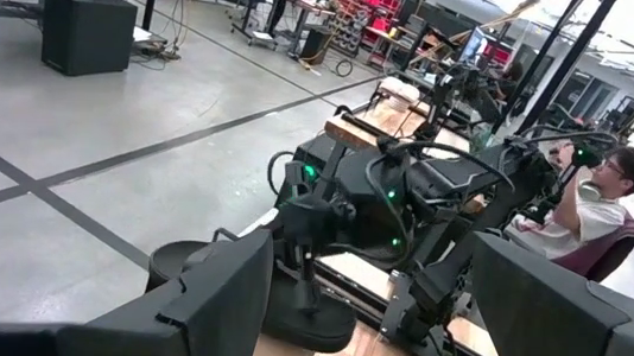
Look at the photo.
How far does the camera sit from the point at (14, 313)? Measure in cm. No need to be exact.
around 137 cm
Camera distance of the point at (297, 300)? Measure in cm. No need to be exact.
around 47 cm
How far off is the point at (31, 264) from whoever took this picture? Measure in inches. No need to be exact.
around 61 in
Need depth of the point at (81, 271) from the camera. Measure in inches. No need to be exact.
around 63 in
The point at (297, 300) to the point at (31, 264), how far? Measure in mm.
around 1536 mm
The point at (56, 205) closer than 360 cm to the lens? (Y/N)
Y
